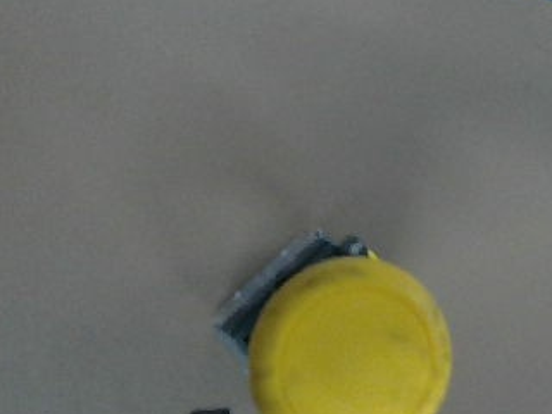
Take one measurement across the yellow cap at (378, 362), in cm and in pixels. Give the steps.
Real size ≈ 4.0 cm
Edge pixels: (250, 362), (451, 362)
Size in pixels = 451 - 250 = 201 px
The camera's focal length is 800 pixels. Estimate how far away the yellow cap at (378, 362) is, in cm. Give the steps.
Depth = focal length * real size / size in pixels = 800 * 4.0 / 201 = 15.9 cm
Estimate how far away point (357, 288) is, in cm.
15.7
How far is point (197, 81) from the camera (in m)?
0.227
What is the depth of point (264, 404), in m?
0.152
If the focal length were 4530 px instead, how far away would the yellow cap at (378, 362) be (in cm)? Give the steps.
Depth = focal length * real size / size in pixels = 4530 * 4.0 / 201 = 90.1 cm
